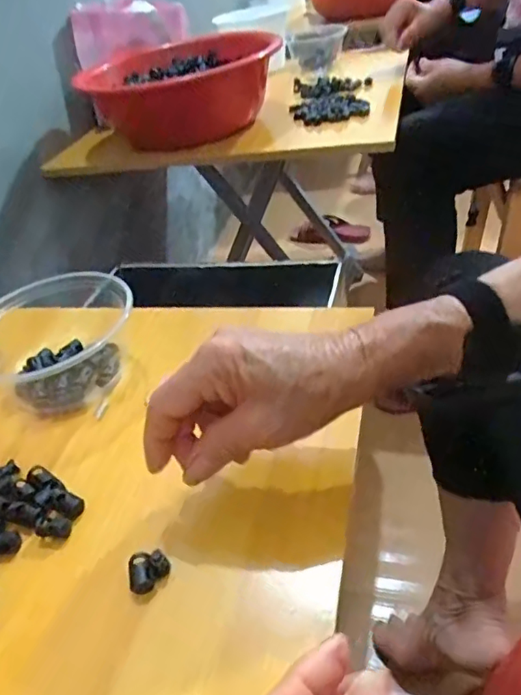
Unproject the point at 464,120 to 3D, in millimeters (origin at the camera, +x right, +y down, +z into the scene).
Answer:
(333, -371, 888)

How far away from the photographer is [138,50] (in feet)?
3.395

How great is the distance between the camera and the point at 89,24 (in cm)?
98.5

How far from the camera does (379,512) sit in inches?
34.49

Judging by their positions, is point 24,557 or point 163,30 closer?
point 24,557

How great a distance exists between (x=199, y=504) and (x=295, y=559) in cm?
7.3

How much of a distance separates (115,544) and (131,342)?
199 mm

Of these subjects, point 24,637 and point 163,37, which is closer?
point 24,637

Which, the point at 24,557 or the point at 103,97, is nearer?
the point at 24,557

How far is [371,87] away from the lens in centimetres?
100.0

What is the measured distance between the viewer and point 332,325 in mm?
484

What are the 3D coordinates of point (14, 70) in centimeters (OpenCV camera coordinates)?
(-98.1, -110.4, 217.1)

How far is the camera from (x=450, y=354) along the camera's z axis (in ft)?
0.989

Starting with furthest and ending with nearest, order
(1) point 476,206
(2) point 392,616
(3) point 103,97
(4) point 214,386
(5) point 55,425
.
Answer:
(1) point 476,206
(3) point 103,97
(2) point 392,616
(5) point 55,425
(4) point 214,386

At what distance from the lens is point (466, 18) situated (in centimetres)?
100.8

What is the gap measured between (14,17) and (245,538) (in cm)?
237.4

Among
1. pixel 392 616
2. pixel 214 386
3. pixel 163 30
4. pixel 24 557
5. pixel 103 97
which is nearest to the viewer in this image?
pixel 214 386

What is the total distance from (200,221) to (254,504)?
4.447 ft

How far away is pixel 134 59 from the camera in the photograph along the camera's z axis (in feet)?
3.316

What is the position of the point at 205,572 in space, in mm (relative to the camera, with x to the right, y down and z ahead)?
(-31, 125, 302)

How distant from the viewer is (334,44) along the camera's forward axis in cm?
112.9

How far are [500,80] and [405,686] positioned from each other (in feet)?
3.027

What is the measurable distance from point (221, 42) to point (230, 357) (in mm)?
881
